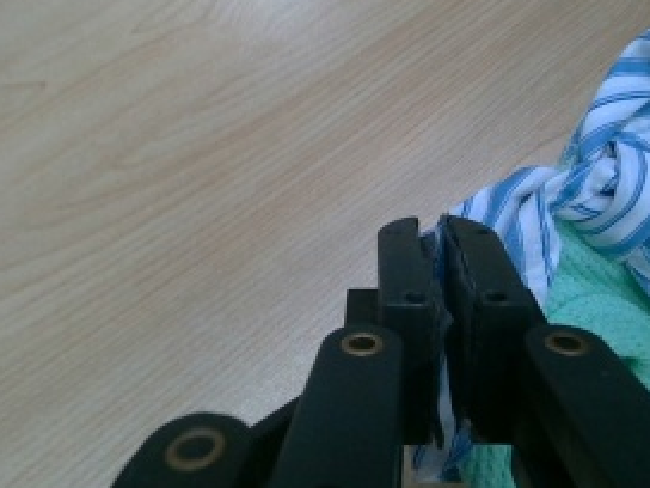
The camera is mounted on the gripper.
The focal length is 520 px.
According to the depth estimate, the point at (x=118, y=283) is 16.7 centimeters from the camera.
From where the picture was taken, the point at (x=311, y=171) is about 17.9 centimeters away.
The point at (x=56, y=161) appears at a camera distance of 18.7 centimeters.
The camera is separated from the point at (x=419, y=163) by 17.8 centimeters.
